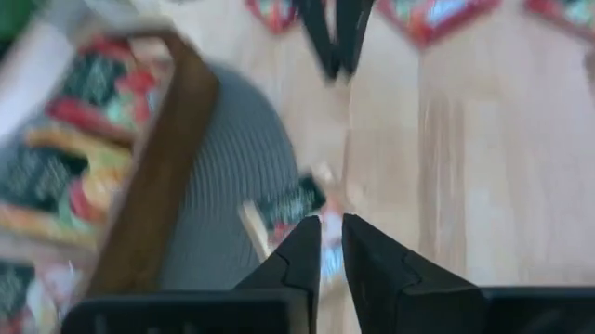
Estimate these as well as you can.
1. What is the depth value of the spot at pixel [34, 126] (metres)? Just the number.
0.198
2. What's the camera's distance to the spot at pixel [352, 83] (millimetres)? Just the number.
224
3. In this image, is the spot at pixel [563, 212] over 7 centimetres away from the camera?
yep
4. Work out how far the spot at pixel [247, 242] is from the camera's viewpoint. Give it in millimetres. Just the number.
195
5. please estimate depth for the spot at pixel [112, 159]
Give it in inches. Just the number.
8.1
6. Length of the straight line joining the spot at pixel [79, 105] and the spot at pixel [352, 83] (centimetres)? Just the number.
19.5
